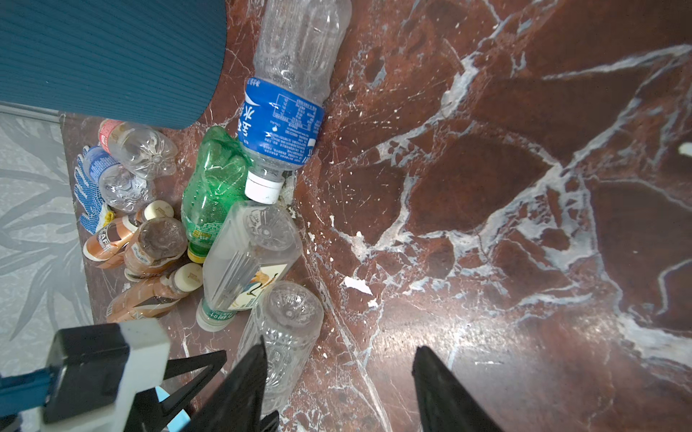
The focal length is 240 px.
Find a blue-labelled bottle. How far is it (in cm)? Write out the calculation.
Position in the image: (304, 26)
Opposite edges: (246, 86), (320, 105)
Span in pixels = √((320 − 246)² + (105 − 86)²) = 76 px
Actual span ≈ 5.6 cm
Depth = focal length × actual span ÷ span in pixels = 240 × 5.6 ÷ 76 = 17.7 cm
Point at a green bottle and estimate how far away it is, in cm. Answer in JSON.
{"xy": [214, 189], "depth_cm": 22.2}
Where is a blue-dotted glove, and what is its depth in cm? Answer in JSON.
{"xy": [99, 215], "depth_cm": 49.5}
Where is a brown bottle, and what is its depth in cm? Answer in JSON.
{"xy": [155, 296], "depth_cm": 32.0}
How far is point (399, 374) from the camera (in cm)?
20.0
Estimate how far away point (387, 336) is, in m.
0.204
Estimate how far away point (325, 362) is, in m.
0.238
